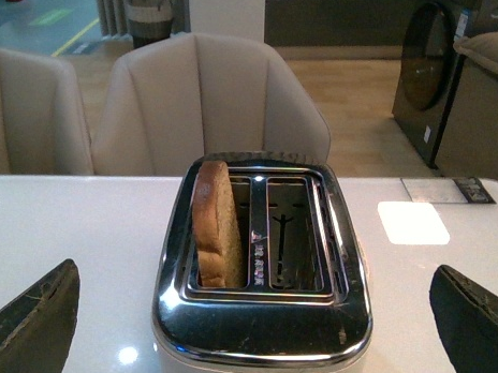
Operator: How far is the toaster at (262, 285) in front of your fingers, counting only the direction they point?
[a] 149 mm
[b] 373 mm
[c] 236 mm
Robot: a
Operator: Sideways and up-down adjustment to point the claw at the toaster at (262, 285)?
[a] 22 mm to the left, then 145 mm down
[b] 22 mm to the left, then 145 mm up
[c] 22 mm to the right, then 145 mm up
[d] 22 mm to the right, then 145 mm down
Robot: d
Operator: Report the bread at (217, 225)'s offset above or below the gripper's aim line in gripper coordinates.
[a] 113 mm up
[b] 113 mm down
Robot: b
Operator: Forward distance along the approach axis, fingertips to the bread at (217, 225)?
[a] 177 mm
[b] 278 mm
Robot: a
